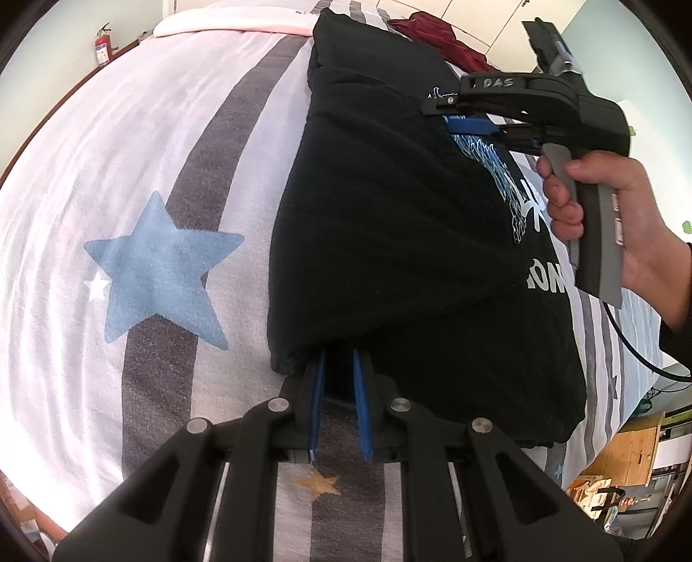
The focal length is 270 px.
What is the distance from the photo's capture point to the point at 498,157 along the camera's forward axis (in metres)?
0.239

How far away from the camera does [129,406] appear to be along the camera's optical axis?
0.086 meters

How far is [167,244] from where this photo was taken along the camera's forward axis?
0.120 meters

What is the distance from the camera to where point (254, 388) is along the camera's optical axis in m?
0.108

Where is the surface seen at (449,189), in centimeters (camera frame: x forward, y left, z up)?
(18.0, -8.1, 7.0)

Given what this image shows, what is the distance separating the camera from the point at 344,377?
11.5 cm

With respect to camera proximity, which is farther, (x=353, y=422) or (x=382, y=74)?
(x=382, y=74)

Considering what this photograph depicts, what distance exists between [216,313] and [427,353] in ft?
0.352

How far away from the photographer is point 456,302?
0.144m

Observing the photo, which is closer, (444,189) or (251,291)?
(251,291)

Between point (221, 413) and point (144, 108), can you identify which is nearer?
point (221, 413)

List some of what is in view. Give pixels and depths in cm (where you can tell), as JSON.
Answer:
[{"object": "black T-shirt", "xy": [389, 238], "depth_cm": 14.3}, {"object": "blue star", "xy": [160, 268], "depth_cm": 11.4}, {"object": "striped bed", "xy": [108, 151]}]

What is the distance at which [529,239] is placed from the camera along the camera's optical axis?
0.201m

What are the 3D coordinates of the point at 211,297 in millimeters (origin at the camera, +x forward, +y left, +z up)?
(117, 62, -7)

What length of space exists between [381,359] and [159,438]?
0.114 metres

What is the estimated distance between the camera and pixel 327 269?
12.6cm

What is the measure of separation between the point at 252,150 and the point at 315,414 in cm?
16.1

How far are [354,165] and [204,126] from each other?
0.119 meters
